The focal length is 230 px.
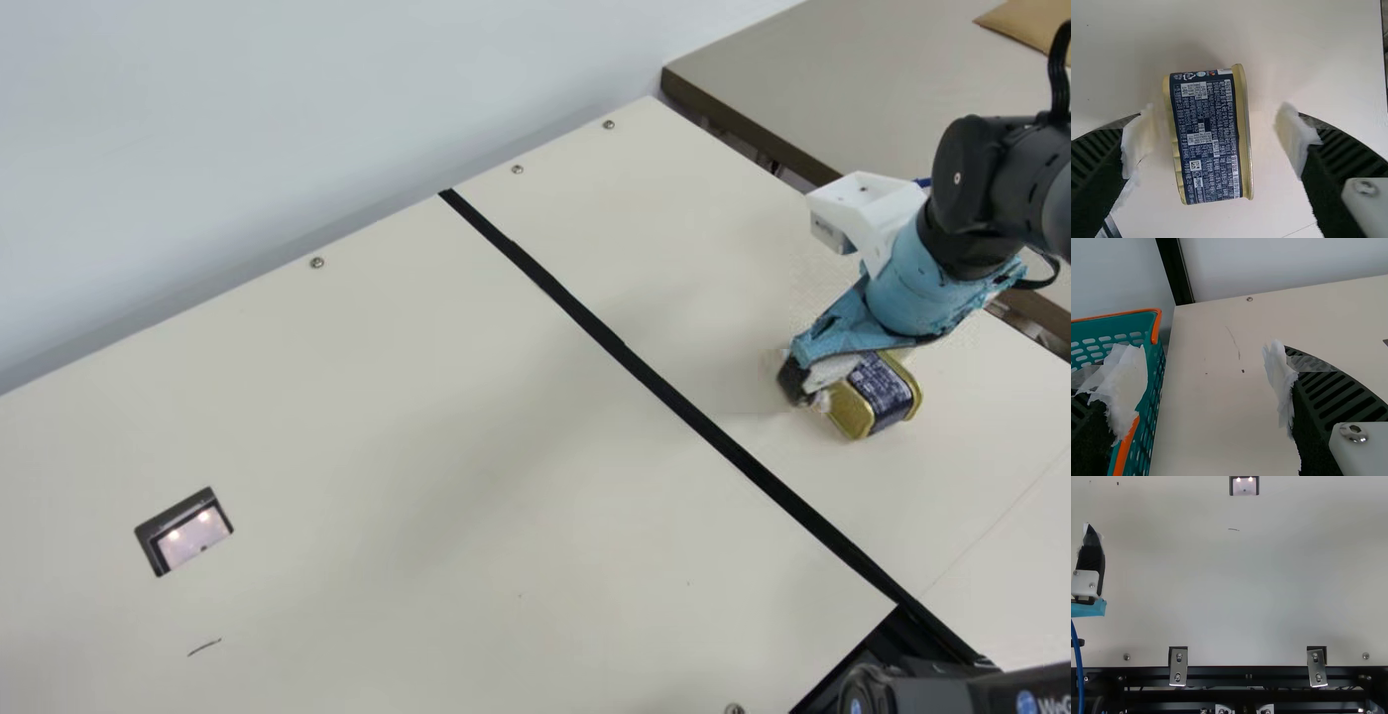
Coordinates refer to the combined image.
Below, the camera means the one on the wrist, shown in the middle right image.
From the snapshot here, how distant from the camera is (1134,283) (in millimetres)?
482

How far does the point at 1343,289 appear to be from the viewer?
452 mm

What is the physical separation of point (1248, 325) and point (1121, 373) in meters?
0.327

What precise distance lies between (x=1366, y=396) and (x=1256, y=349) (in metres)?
0.285

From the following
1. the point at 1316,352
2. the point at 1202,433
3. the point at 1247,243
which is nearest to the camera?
the point at 1202,433

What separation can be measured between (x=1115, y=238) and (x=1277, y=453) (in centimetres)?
45.5

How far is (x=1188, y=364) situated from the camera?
1.188 feet

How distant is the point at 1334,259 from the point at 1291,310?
16.8cm

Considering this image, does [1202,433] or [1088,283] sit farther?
[1088,283]

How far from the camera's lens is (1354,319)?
1.289 feet

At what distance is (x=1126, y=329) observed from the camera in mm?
429

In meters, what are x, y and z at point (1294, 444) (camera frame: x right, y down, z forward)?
(0.073, 0.100, 0.262)

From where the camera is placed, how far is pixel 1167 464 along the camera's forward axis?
0.860ft

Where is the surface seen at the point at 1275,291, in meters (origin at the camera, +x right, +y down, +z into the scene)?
(0.096, -0.137, 0.473)

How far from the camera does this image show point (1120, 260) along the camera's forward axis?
44.6 cm

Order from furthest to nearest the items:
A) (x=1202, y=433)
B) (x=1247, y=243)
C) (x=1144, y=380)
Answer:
(x=1247, y=243), (x=1202, y=433), (x=1144, y=380)

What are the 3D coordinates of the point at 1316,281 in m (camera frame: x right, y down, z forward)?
(0.192, -0.168, 0.504)

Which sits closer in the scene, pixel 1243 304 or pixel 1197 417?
pixel 1197 417

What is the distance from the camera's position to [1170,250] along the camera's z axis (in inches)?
15.76

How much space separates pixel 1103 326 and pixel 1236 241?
30.2cm

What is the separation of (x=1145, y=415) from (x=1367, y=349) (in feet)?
1.067

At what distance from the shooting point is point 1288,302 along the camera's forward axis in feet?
1.458

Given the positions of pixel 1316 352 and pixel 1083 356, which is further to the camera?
pixel 1083 356
